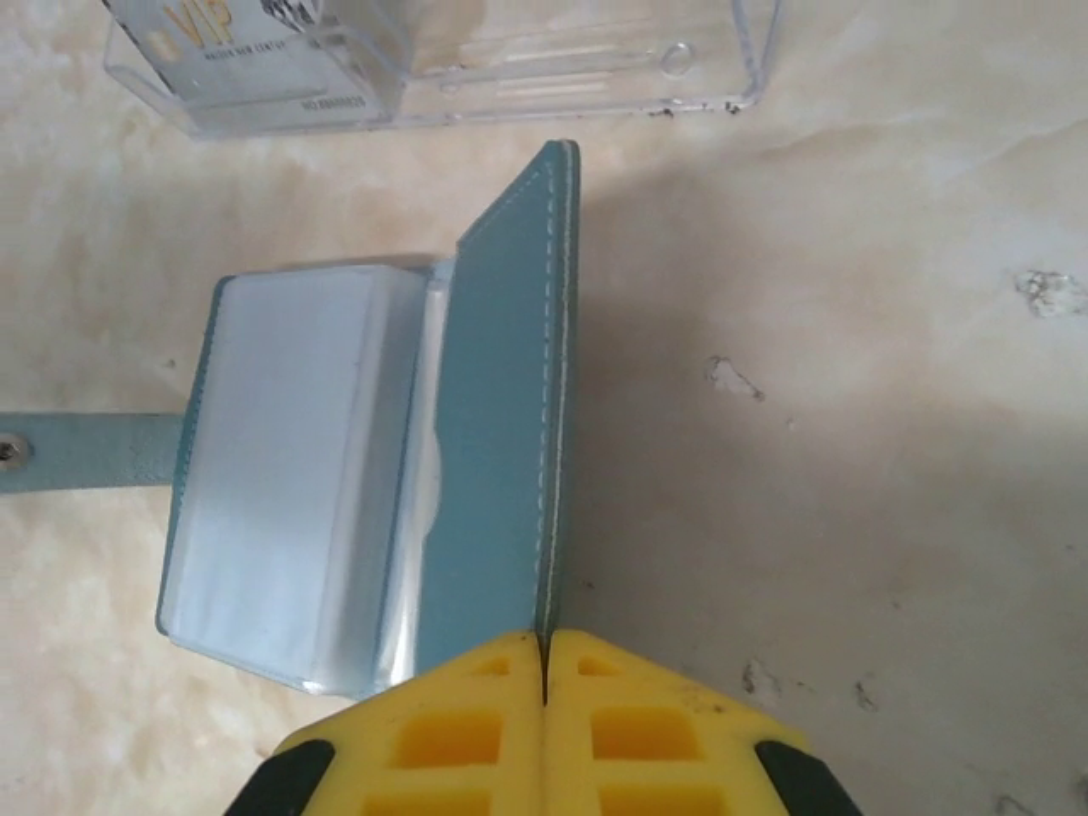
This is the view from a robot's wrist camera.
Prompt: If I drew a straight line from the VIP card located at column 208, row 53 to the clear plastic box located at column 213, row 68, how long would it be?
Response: About 0.2 inches apart.

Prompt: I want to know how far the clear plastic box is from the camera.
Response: Close to 7.7 inches.

